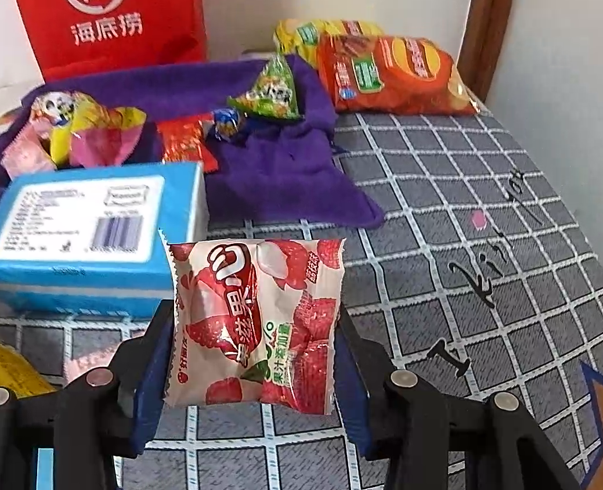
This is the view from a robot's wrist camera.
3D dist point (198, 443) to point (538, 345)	0.239 m
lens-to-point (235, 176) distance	0.248 m
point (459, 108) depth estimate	0.381 m
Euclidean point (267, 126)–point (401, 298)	0.195 m
